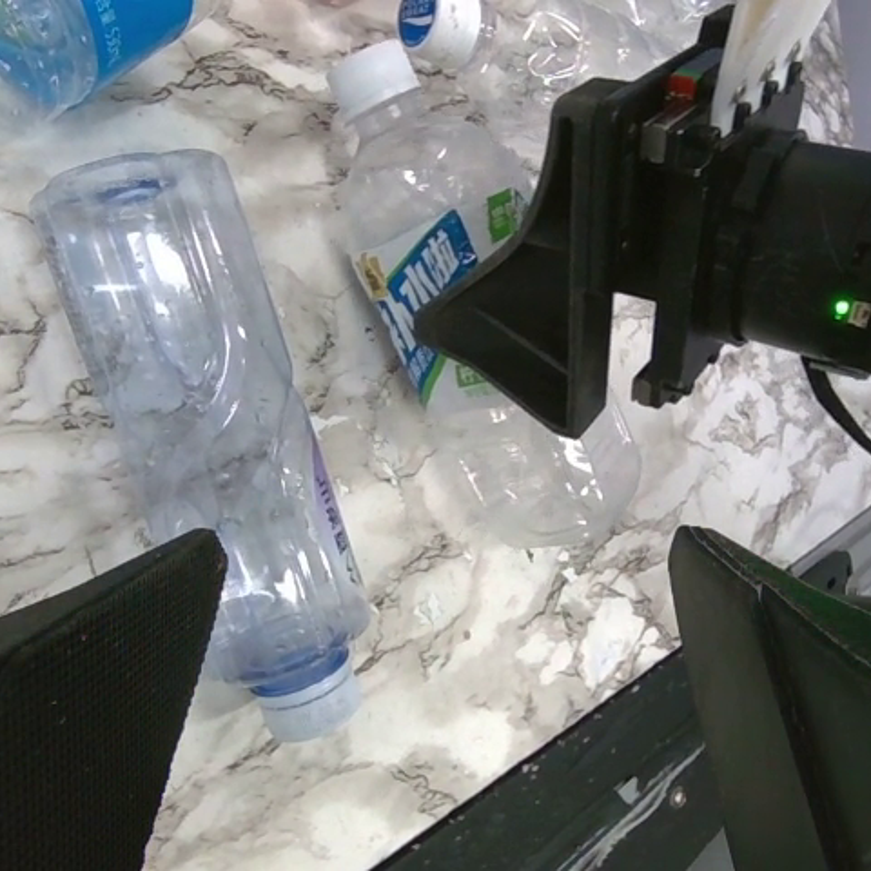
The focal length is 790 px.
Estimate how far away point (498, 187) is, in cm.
27.6
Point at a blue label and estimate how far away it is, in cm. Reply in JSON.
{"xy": [440, 258], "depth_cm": 27.3}
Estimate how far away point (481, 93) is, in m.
0.373
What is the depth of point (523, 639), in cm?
37.6
